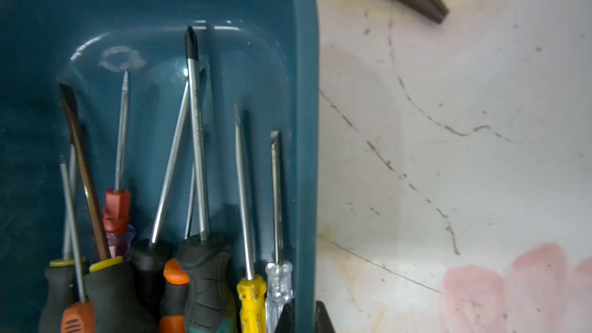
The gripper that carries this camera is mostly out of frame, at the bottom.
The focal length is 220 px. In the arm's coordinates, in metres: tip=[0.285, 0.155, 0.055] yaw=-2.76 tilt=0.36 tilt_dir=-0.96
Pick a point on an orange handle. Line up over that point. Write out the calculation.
Orange handle: pixel (77, 320)
Going straight down, the gripper lands at: (302, 315)
Gap right in the picture ≈ -0.114 m
Gap up in the picture ≈ -0.013 m
Picture right, in the arm's axes = (cos(yaw), sin(yaw)) = (cos(-2.76), sin(-2.76)) = (-0.928, -0.372)
Picture up, in the arm's axes = (-sin(yaw), cos(yaw)) = (0.372, -0.928)
Move = gap right * picture right + gap up * picture up = -0.114 * (-0.928, -0.372) + (-0.013) * (0.372, -0.928) = (0.101, 0.054) m
New position = tip + move = (0.285, 0.155) + (0.101, 0.054) = (0.386, 0.209) m
Distance to move = sqrt(0.101^2 + 0.054^2) = 0.115 m
Lined up before the move (within 0.02 m)? 0.115 >= 0.02, so no
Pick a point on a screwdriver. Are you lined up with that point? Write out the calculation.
Screwdriver: pixel (252, 287)
Going straight down, the gripper lands at: (302, 315)
Gap right in the picture ≈ -0.028 m
Gap up in the picture ≈ -0.001 m
Picture right, in the arm's axes = (cos(yaw), sin(yaw)) = (cos(-2.76), sin(-2.76)) = (-0.928, -0.372)
Picture up, in the arm's axes = (-sin(yaw), cos(yaw)) = (0.372, -0.928)
Move = gap right * picture right + gap up * picture up = -0.028 * (-0.928, -0.372) + (-0.001) * (0.372, -0.928) = (0.026, 0.011) m
New position = tip + move = (0.285, 0.155) + (0.026, 0.011) = (0.311, 0.166) m
Distance to move = sqrt(0.026^2 + 0.011^2) = 0.028 m
Lined up (within 0.02 m)? 0.028 >= 0.02, so no
